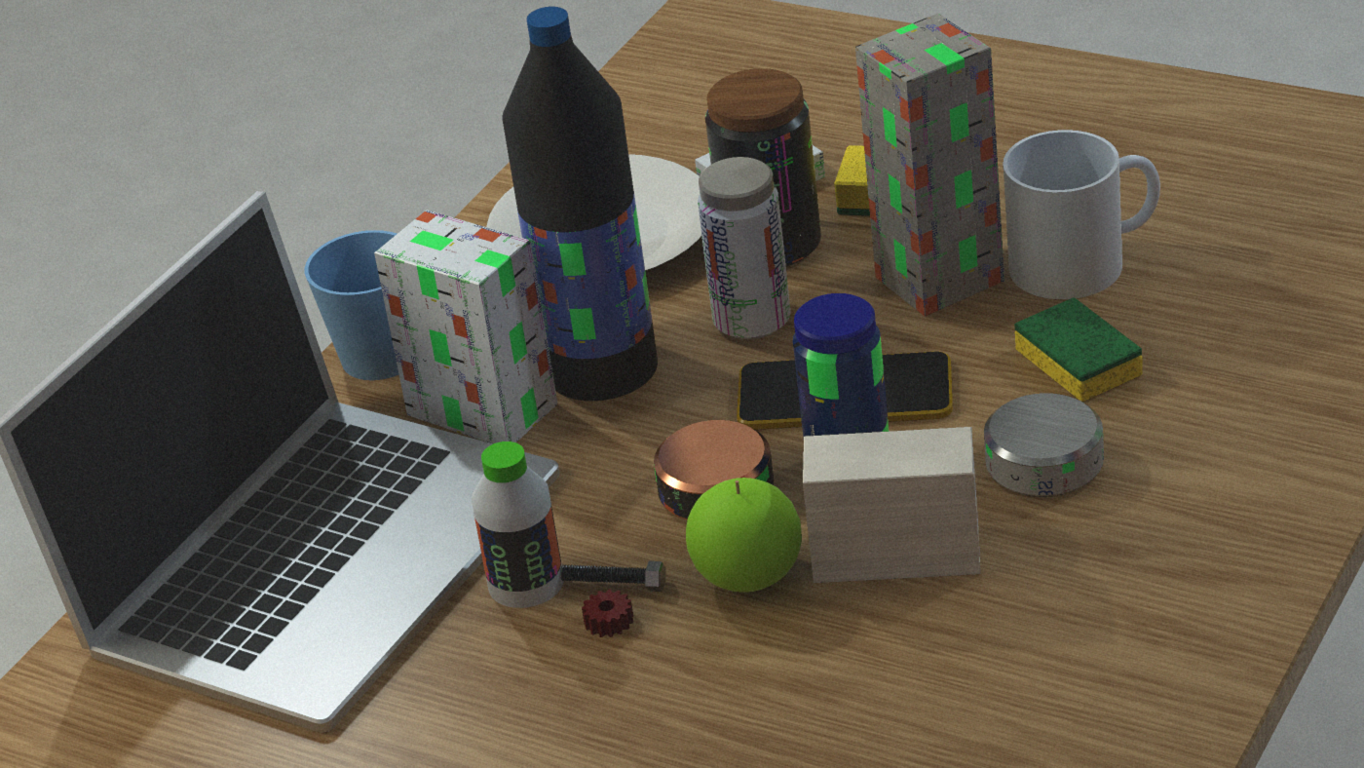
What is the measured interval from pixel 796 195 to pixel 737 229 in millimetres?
119

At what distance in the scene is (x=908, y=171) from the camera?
2.323m

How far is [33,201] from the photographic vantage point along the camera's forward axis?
3881 mm

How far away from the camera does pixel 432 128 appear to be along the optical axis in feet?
12.855

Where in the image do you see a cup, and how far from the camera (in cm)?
[354, 302], 235.0 cm

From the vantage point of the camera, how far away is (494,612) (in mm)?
2164

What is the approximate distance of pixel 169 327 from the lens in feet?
7.215

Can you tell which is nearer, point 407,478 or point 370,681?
point 370,681

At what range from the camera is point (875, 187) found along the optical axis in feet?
7.818

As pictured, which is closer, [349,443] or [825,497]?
[825,497]

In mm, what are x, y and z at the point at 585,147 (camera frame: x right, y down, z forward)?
(-70, -170, 2224)

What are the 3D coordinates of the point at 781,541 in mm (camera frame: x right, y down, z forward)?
(68, 108, 2113)

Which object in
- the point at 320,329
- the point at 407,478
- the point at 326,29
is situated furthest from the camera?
the point at 326,29

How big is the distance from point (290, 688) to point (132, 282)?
1.681m

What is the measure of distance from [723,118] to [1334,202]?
1.629 feet

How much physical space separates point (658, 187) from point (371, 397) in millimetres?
332

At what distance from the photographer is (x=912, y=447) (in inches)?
83.31

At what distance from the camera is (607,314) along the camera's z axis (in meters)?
2.309
